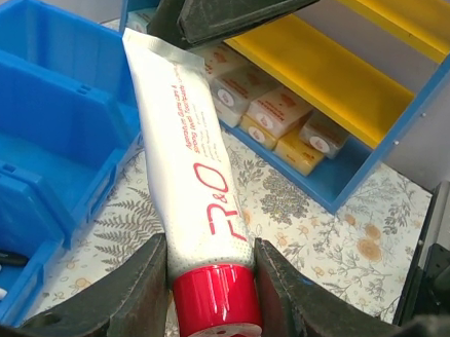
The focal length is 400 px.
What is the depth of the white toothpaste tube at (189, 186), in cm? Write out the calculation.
Physical size ~ 3.2 cm
Opposite edges: (152, 194), (232, 178)
Size in pixels = sqrt((232 - 152)**2 + (194 - 178)**2) = 82 px
Distance from the camera = focal length * physical size / size in pixels = 400 * 3.2 / 82 = 15.6 cm
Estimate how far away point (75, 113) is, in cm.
48.2
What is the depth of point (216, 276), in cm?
12.1
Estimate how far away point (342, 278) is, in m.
0.546
